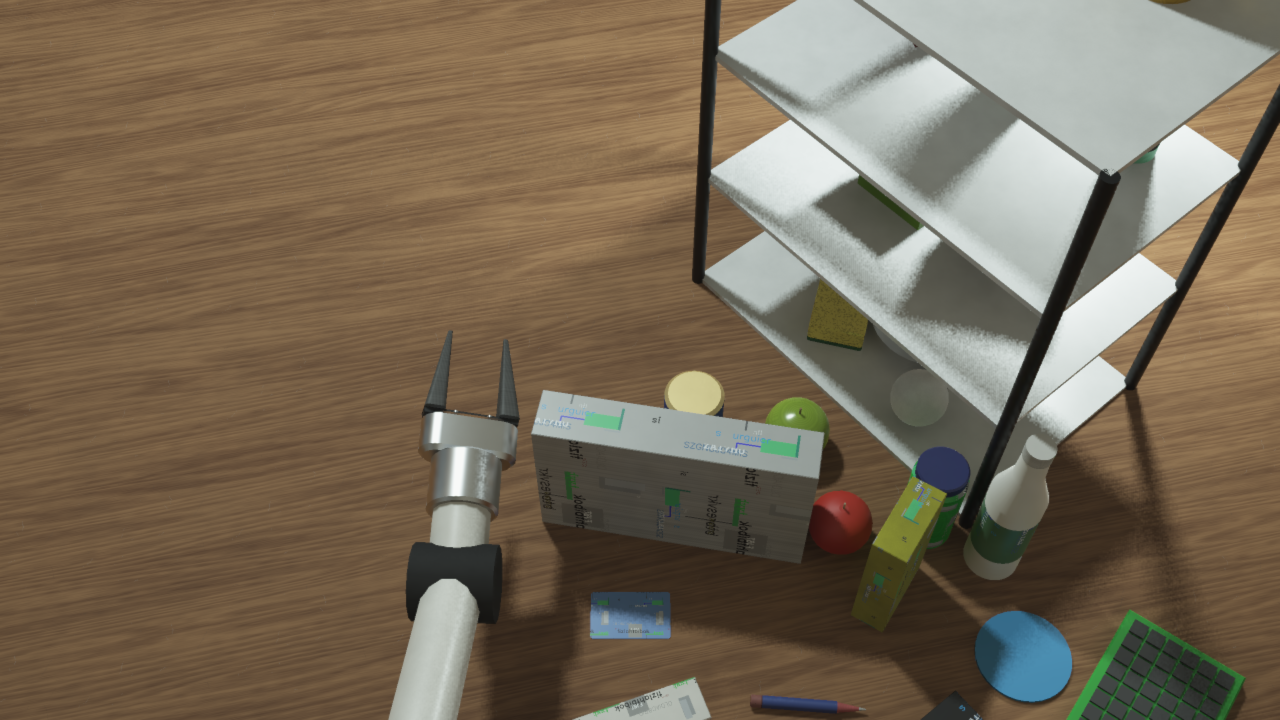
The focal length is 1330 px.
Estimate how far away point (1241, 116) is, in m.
1.869
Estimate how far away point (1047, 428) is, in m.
1.564
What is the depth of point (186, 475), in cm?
153.8
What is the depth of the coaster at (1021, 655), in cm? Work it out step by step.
Actual span ≈ 9.9 cm
Edge pixels: (987, 621), (1058, 691)
Span in the image = sqrt((1058 - 987)^2 + (691 - 621)^2) = 100 px
Depth = focal length * actual span / span in the image = 1330 * 9.9 / 100 = 131.7 cm
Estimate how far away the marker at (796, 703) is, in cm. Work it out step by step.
Actual span ≈ 11.9 cm
Edge pixels: (750, 700), (865, 709)
Span in the image = sqrt((865 - 750)^2 + (709 - 700)^2) = 115 px
Depth = focal length * actual span / span in the image = 1330 * 11.9 / 115 = 137.6 cm
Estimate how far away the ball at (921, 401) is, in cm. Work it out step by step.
Actual span ≈ 6.5 cm
Edge pixels: (898, 378), (938, 418)
Span in the image = sqrt((938 - 898)^2 + (418 - 378)^2) = 57 px
Depth = focal length * actual span / span in the image = 1330 * 6.5 / 57 = 151.7 cm
